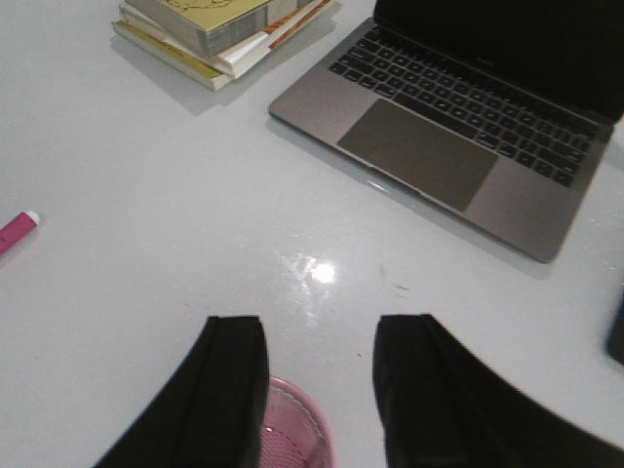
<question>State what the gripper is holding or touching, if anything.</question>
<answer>The gripper doesn't appear to be holding anything; its jaws are open above a pink object.</answer>
<question>Let me know whether the point at 114,448 is farther from the camera than 10 centimetres. Return a boolean.</question>
<answer>False</answer>
<question>Out of the point at 169,315 and the point at 102,49, which one is the farther away?</question>
<answer>The point at 102,49</answer>
<question>Does the point at 62,212 appear closer to the camera than the spot at 297,429 in this picture? Return a boolean.</question>
<answer>False</answer>
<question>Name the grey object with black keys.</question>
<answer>a laptop</answer>
<question>Work out how far the point at 268,86 is from the camera's viewpoint.</question>
<answer>51.6 centimetres</answer>
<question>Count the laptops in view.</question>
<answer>one</answer>
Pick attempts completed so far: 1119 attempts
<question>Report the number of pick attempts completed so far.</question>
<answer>1119 attempts</answer>
